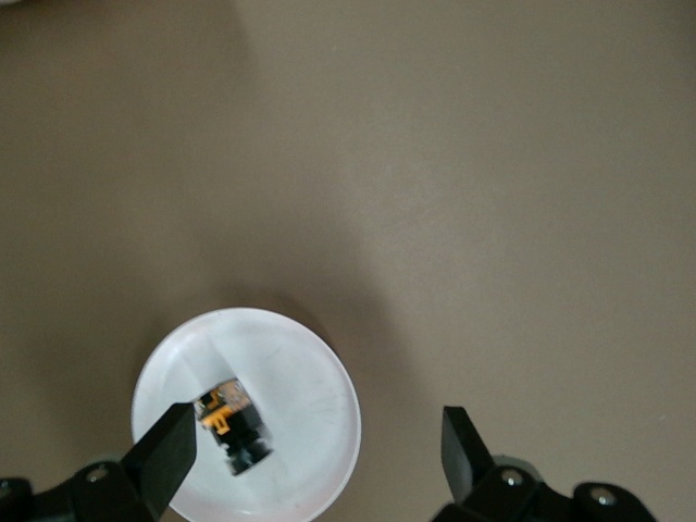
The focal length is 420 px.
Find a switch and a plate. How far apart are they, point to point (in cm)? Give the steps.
Switch: pixel (232, 424), depth ≈ 31.6 cm
Plate: pixel (299, 381), depth ≈ 34.7 cm
Gap in the image plane ≈ 5.3 cm
Depth gap = 34.7 − 31.6 = 3.1 cm
Total distance = √(gap in the image plane² + depth gap²) = √(5.3² + 3.1²) = 6.1 cm
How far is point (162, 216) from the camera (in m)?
0.354
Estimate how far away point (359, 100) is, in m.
0.343
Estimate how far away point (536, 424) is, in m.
0.339
